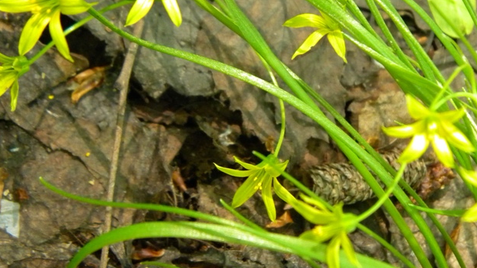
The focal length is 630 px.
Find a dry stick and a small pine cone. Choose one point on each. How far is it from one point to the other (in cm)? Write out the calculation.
Dry stick: at (115, 151), depth: about 12.1 cm
Small pine cone: at (354, 182), depth: about 12.5 cm
Gap in the image plane: about 4.7 cm
Depth gap = 12.5 - 12.1 = 0.4 cm
Straight-line distance = sqrt(gap in the image plane^2 + depth gap^2) = sqrt(4.7^2 + 0.4^2) = 4.7 cm
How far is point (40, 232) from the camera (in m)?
0.116
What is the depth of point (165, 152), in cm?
12.5
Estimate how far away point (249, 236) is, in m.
0.083
